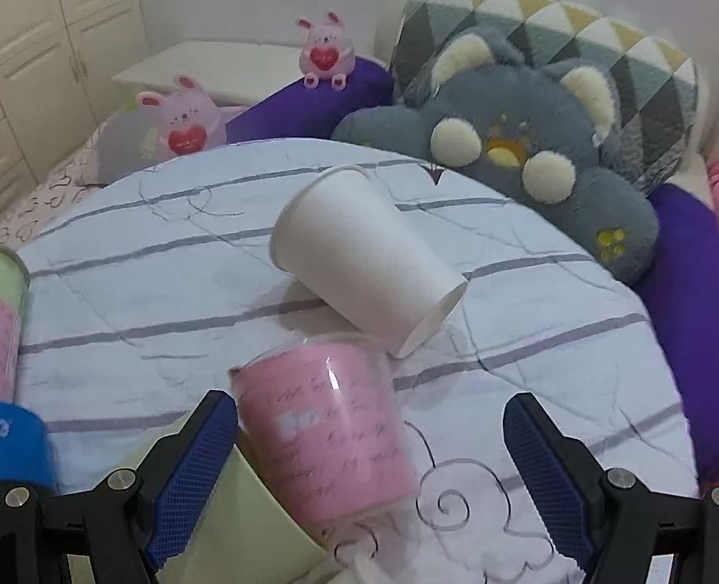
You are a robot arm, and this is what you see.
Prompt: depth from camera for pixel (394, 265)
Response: That's 0.182 m.

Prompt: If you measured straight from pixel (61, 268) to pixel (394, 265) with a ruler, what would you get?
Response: About 0.256 m apart.

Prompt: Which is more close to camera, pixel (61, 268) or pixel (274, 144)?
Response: Pixel (61, 268) is nearer.

